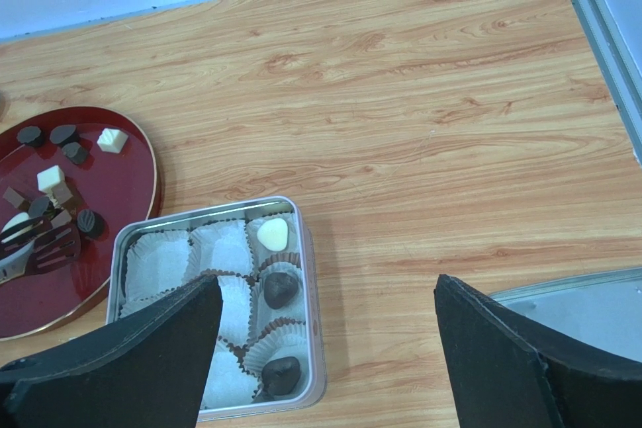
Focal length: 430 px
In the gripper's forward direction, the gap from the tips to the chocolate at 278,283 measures 14 centimeters.
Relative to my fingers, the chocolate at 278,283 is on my left.
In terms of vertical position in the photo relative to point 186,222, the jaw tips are further down.
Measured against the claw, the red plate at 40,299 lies left.
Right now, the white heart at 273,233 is 27 centimeters from the gripper tips.
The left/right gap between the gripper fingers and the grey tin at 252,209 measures 7 centimeters to the left.
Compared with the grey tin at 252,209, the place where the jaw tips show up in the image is lower.
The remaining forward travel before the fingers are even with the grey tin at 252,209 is 20 centimeters.
